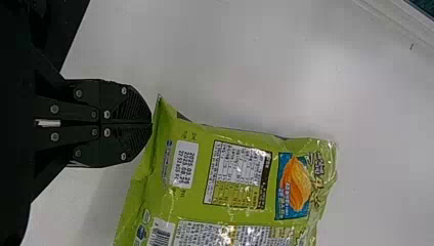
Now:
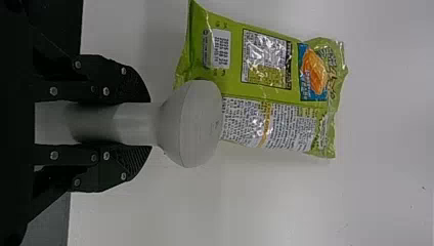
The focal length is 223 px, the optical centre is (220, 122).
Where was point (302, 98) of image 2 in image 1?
[277, 218]
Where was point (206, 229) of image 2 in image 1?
out of view
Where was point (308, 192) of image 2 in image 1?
out of view
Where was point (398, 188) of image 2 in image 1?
out of view
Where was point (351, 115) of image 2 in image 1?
[335, 230]
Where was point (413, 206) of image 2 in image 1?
out of view
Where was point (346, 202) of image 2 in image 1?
out of view
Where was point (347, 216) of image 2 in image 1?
out of view
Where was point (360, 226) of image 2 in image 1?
out of view
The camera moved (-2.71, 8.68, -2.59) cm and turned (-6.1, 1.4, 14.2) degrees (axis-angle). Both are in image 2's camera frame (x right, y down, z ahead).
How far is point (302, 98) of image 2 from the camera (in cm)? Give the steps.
Match in image 1: (277, 218)
Lens distortion: small
With the camera's turn undone = (277, 218) rotated by (6.1, -1.4, -14.2) degrees = (287, 175)
Shift in y = 175 - 98 = 77 px
Pixels from centre = 175 - 122 = 53 px
Depth = (focal length * move down - pixels from centre * move ahead) / shift = (223 * 8.68 - 53 * (-2.59)) / 77 = (1935.64 - (-137.27)) / 77 = 2072.91 / 77 = 26.9 cm
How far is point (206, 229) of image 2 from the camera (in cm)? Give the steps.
Match in image 1: out of view, so can't triangulate
Estimated depth ≈ 27.7 cm
